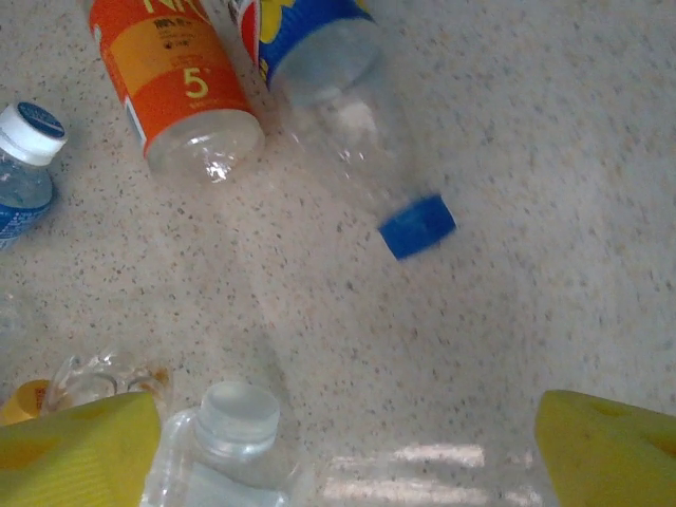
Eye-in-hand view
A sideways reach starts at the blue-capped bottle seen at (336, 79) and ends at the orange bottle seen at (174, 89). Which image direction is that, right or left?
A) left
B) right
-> A)
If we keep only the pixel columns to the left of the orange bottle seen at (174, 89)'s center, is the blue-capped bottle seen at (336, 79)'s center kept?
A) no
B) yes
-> A)
